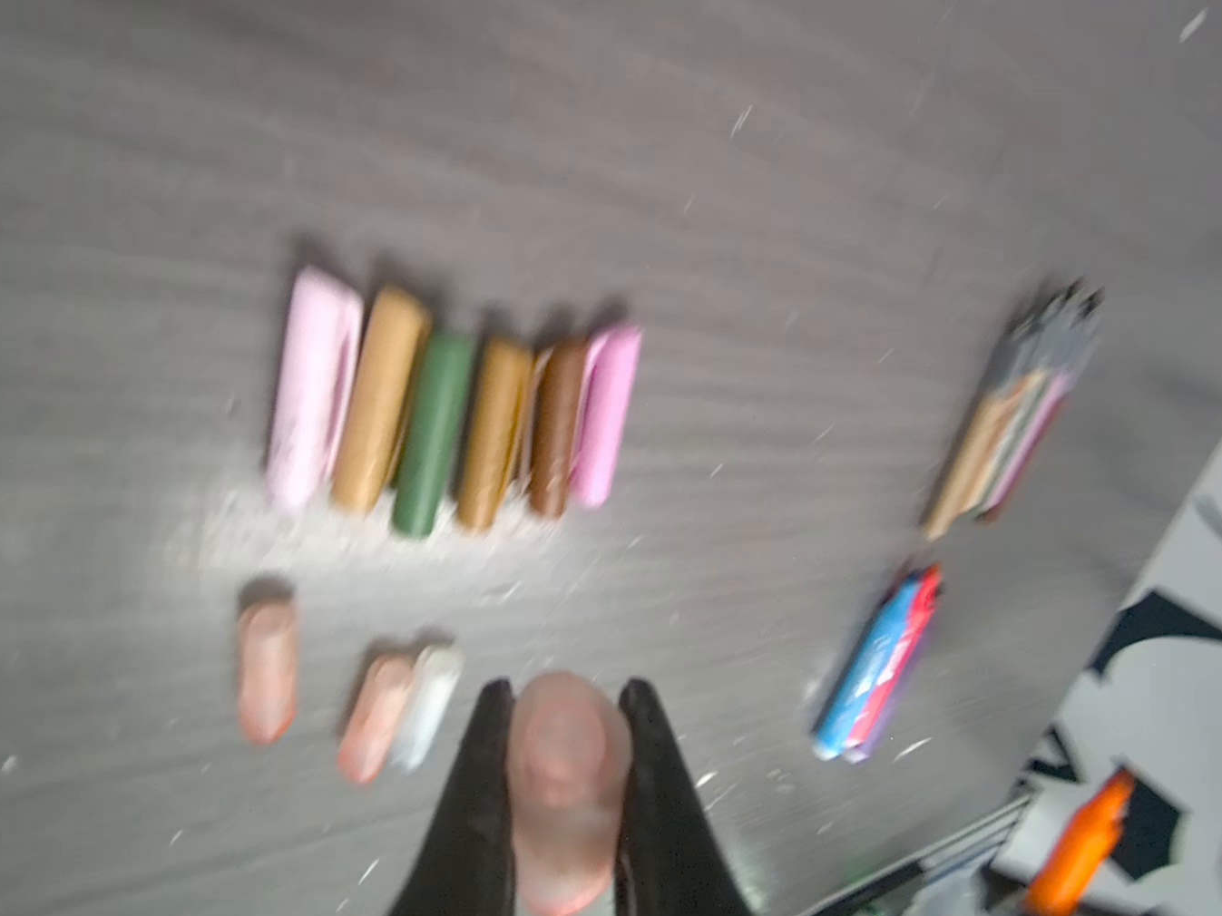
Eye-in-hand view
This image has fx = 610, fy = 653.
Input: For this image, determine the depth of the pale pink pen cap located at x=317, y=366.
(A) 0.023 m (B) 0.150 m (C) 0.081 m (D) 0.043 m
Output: B
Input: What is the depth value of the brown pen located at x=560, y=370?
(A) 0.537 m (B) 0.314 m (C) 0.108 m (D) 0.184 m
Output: D
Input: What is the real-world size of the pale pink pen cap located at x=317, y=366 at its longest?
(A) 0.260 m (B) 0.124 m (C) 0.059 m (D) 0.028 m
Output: C
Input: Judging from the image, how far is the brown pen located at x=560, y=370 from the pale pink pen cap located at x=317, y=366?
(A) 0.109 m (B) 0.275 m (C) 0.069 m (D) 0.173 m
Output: C
